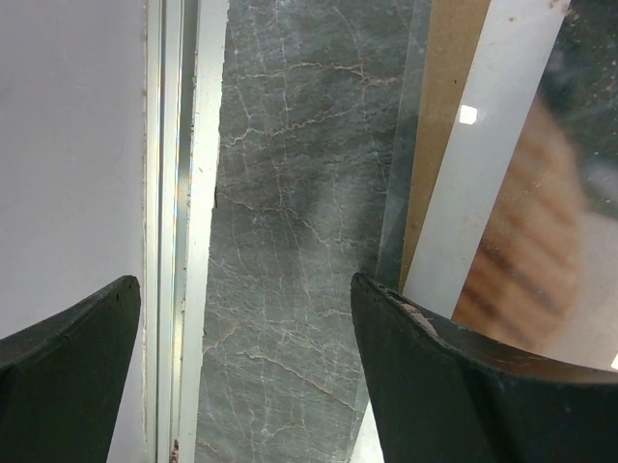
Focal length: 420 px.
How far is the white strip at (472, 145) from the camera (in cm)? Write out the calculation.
Real span ≈ 1.7 cm
Opposite edges: (450, 137), (509, 159)
Apparent span = √((509 − 450)² + (159 − 137)²) = 63 px
Depth = focal length × real span / apparent span = 420 × 1.7 / 63 = 11.3 cm
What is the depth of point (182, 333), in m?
0.251
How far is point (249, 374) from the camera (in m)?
0.196
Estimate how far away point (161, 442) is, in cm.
31.4
